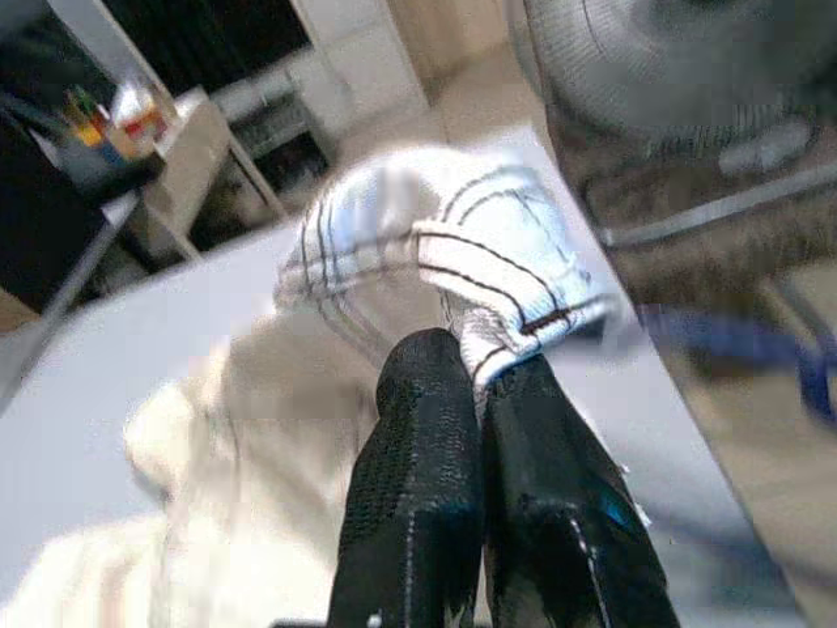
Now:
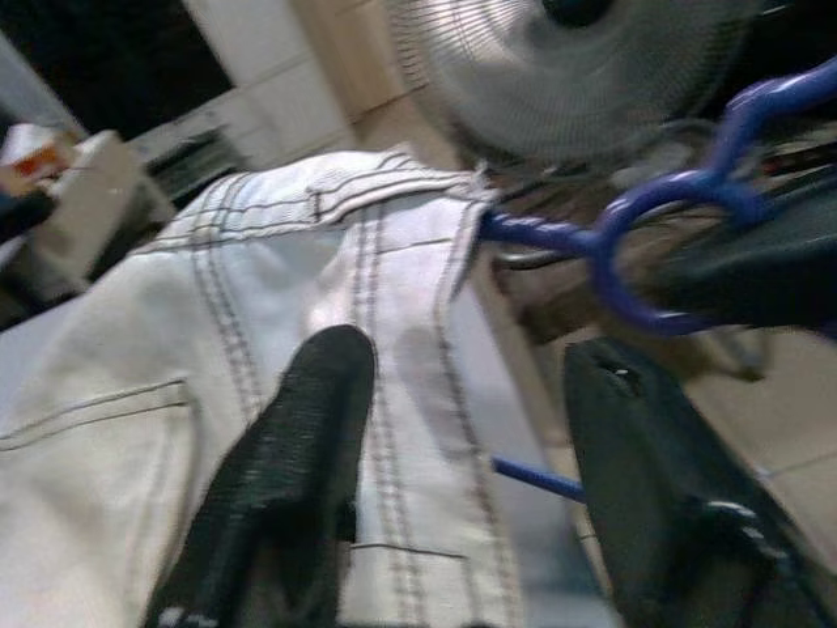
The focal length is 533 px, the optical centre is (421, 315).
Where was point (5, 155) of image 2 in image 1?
[116, 117]
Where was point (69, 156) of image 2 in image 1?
[168, 117]
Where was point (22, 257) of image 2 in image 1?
[136, 216]
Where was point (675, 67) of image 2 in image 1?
[806, 46]
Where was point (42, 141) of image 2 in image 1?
[146, 103]
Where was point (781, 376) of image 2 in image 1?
out of view
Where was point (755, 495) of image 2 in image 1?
on the gripper
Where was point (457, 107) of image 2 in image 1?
[567, 85]
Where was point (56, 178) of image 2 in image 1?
[160, 139]
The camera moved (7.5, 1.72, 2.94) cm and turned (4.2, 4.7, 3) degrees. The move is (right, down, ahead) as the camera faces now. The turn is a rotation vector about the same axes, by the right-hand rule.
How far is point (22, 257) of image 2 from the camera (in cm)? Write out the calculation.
In image 1: (136, 216)
Lens distortion: small
Without the rotation = (136, 216) rotated by (-4.2, -4.7, -3) degrees = (76, 269)
Disparity in x = 76 - 22 = 54 px
Pixels from centre = 76 - 421 = -345 px
Depth = (focal length × move right - pixels from centre × move ahead) / disparity = (533 × 7.5 - (-345) × 2.94) / 54 = (3997.5 - (-1014.3)) / 54 = 5011.8 / 54 = 92.8 cm
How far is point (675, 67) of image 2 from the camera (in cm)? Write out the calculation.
In image 1: (806, 46)
Lens distortion: small
Without the rotation = (806, 46) rotated by (-4.2, -4.7, -3) degrees = (720, 89)
Disparity in x = 720 - 675 = 45 px
Pixels from centre = 720 - 421 = 299 px
Depth = (focal length × move right - pixels from centre × move ahead) / disparity = (533 × 7.5 - 299 × 2.94) / 45 = (3997.5 - 879.06) / 45 = 3118.44 / 45 = 69.3 cm
